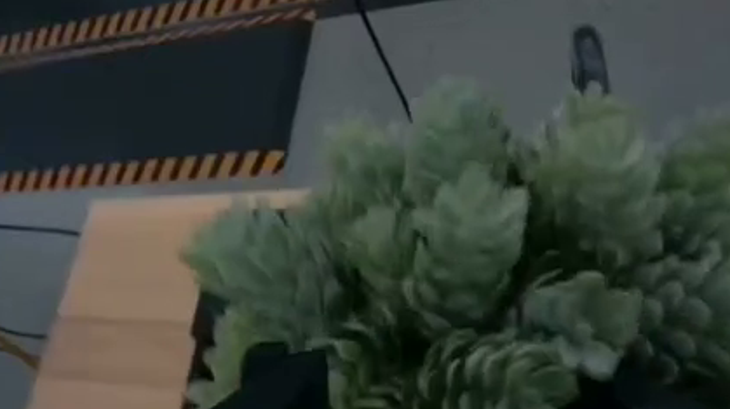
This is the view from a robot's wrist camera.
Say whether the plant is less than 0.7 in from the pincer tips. No.
